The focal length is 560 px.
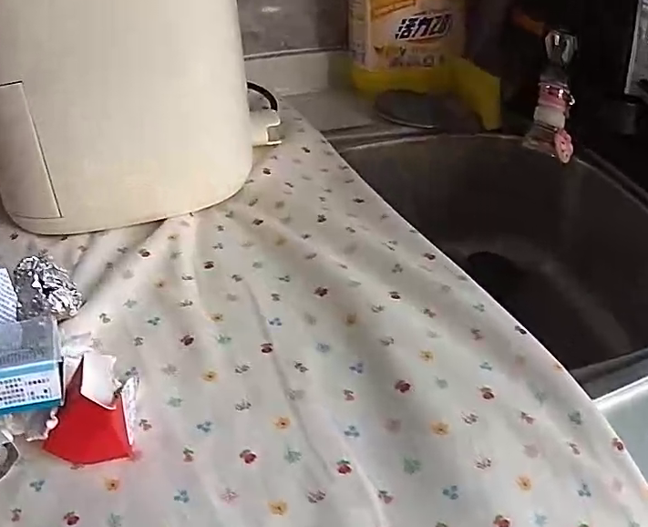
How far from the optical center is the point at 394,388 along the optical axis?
28.3cm

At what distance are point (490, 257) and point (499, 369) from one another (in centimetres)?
34.1

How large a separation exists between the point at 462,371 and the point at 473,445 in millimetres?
46

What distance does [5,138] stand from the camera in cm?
33.6

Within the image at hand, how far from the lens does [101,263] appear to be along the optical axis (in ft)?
1.207

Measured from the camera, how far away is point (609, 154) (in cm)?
56.5

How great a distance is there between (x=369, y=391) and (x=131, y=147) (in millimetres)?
222

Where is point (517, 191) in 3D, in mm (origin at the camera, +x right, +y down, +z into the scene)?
(219, -89, 606)

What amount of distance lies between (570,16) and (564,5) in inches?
0.62

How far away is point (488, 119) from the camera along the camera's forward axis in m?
0.593

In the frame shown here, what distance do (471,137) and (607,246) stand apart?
7.08 inches

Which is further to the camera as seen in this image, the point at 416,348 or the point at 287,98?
the point at 287,98

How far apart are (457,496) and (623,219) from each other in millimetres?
414

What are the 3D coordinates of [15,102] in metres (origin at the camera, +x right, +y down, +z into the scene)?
(-0.188, -0.115, 0.317)

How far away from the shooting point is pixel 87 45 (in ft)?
1.016

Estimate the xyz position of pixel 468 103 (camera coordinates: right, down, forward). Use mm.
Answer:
(172, -188, 616)

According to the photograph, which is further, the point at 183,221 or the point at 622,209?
the point at 622,209

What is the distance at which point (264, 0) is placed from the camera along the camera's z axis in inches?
22.99

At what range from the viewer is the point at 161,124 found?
1.180 ft

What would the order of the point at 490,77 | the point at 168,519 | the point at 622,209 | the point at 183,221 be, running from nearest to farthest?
the point at 168,519, the point at 183,221, the point at 622,209, the point at 490,77

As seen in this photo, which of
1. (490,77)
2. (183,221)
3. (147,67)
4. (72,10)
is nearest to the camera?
(72,10)

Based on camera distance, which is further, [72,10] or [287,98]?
[287,98]

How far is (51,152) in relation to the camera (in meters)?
0.343
